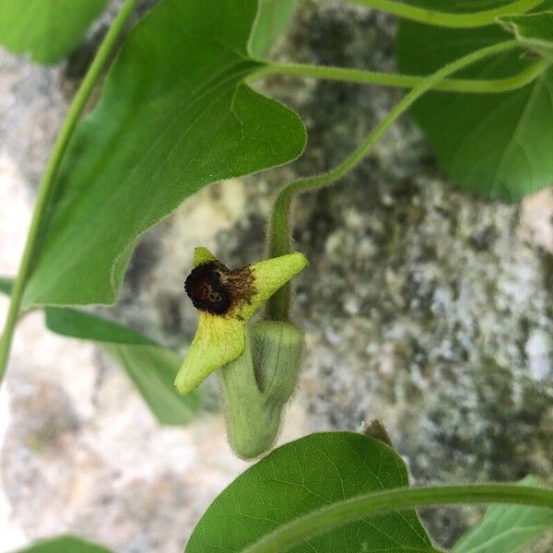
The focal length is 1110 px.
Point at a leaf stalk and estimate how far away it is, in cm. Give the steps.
Location: (347, 165)
Opposite edges: (266, 314), (507, 41)
Size in pixels = √((507 - 266)² + (314 - 41)²) = 364 px
Actual size ≈ 6.5 cm
Distance = focal length · actual size / size in pixels = 1110 · 6.5 / 364 = 19.8 cm
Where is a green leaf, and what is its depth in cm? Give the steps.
Location: (311, 491)
Opposite edges: (205, 511), (406, 484)
Size in pixels = √((406 - 205)² + (511 - 484)²) = 203 px
Actual size ≈ 3.7 cm
Distance = focal length · actual size / size in pixels = 1110 · 3.7 / 203 = 20.2 cm
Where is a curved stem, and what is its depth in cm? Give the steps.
Location: (405, 78)
Opposite edges: (253, 73), (538, 76)
Size in pixels = √((538 - 253)² + (76 - 73)²) = 285 px
Actual size ≈ 5.9 cm
Distance = focal length · actual size / size in pixels = 1110 · 5.9 / 285 = 23.0 cm
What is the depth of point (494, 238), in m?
0.256
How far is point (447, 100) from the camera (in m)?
0.259
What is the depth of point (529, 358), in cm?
24.9
